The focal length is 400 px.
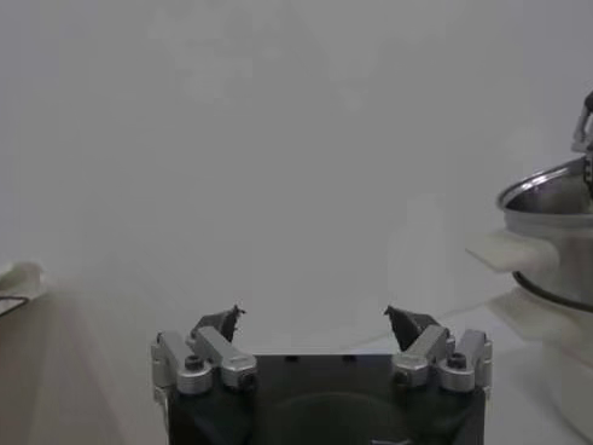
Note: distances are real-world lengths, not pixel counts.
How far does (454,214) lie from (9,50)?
71.8cm

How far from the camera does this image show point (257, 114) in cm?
59.8

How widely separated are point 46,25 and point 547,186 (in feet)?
2.280

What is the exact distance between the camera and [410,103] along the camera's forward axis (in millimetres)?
597

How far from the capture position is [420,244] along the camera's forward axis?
0.645 m

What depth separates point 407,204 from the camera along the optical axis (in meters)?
0.630

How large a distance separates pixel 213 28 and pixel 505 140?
0.470 meters

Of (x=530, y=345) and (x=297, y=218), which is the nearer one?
(x=530, y=345)

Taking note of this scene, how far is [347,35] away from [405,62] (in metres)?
0.094

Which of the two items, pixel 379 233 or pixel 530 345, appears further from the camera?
pixel 379 233

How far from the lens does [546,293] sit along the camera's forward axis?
329 mm

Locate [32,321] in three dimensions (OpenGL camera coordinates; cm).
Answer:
(-44.7, -16.6, -66.0)

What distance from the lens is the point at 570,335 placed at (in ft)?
1.034

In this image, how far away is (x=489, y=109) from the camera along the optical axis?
599 millimetres

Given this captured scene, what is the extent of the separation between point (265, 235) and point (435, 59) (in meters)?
0.367

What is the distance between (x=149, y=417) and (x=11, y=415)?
248 millimetres

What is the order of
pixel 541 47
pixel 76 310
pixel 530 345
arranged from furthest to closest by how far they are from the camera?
pixel 76 310, pixel 541 47, pixel 530 345

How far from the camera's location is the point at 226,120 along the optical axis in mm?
599

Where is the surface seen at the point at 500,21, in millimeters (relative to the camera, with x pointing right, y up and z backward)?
(295, 291, -573)

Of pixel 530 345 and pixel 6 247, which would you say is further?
pixel 6 247

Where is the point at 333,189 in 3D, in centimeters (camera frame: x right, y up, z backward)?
(5.8, 5.2, -62.3)

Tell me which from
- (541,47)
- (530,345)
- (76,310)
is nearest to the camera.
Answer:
(530,345)

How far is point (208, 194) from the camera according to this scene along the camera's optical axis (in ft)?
2.037
